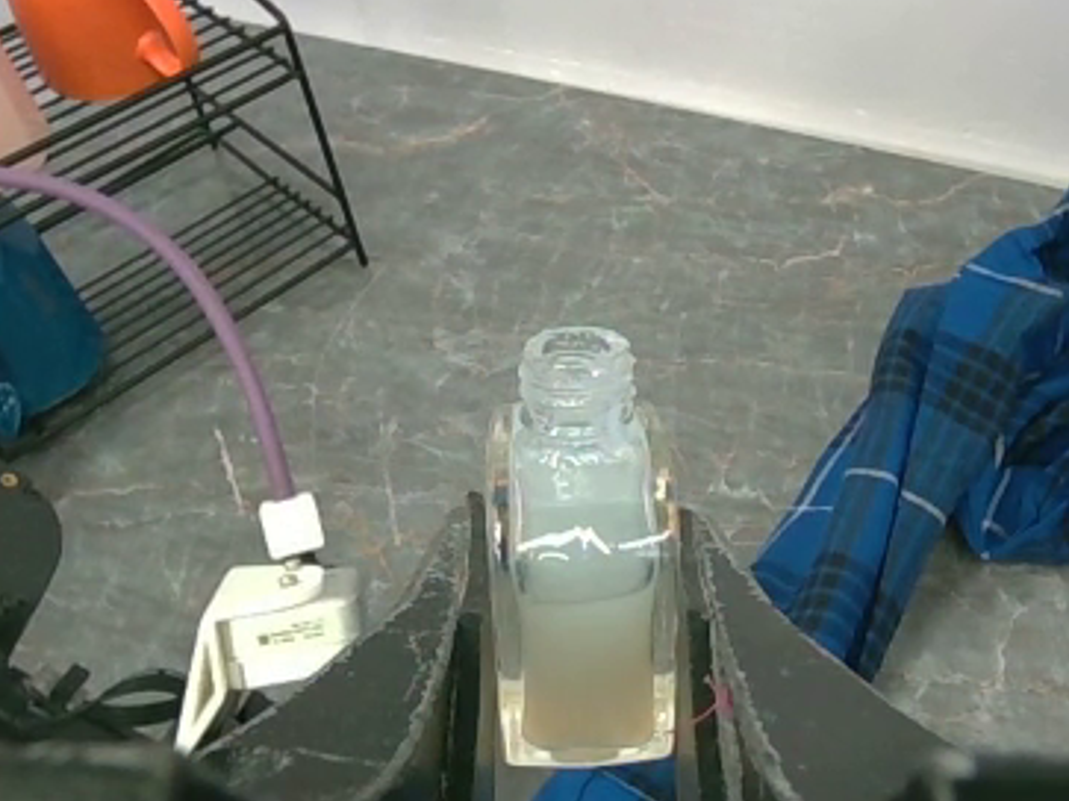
**Question:** how long the bottle located at column 587, row 605 is?
A: 0.078 metres B: 0.053 metres
**Answer:** B

**Question:** What width must the gripper clear to close on the bottle located at column 587, row 605?
A: 0.020 metres B: 0.042 metres
**Answer:** A

**Question:** Give the depth of the bottle located at column 587, row 605 relative to the camera.
A: 0.635 metres B: 0.130 metres C: 0.374 metres D: 0.220 metres
**Answer:** B

